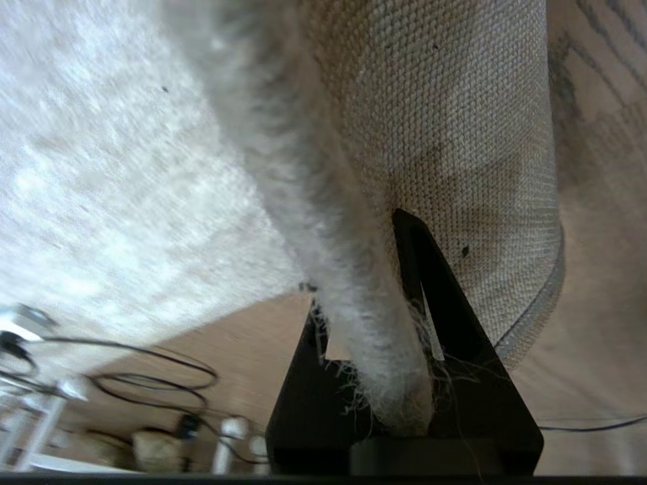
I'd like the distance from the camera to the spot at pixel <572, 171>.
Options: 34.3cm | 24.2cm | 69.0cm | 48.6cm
34.3cm
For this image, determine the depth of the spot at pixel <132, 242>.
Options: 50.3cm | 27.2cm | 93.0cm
50.3cm
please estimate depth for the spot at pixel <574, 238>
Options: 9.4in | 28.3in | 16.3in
16.3in
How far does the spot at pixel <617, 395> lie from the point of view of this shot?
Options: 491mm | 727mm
727mm
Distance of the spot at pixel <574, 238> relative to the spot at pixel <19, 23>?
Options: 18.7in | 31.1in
18.7in
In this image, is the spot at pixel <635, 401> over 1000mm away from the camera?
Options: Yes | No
No
